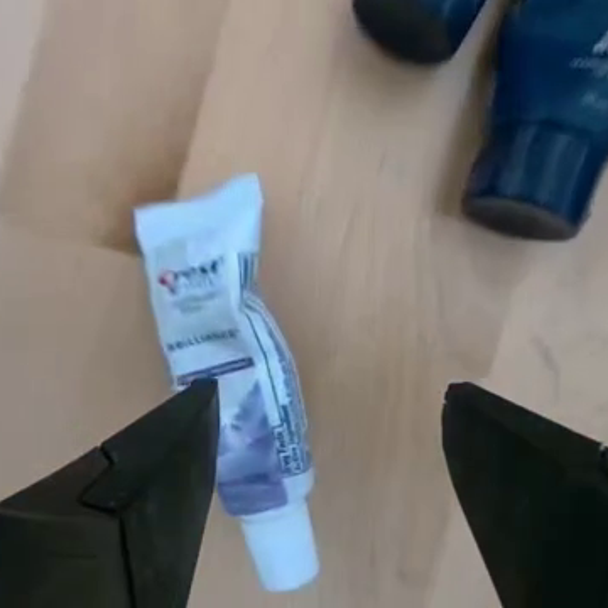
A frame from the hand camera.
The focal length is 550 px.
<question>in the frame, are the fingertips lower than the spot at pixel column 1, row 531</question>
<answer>no</answer>
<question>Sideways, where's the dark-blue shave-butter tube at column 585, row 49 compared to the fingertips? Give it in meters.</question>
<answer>0.061 right</answer>
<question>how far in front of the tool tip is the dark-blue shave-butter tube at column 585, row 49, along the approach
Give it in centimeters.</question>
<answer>4.2</answer>
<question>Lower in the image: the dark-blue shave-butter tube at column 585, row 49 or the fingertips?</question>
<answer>the fingertips</answer>
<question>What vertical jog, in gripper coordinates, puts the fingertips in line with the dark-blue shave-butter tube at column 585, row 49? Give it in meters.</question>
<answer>0.067 up</answer>
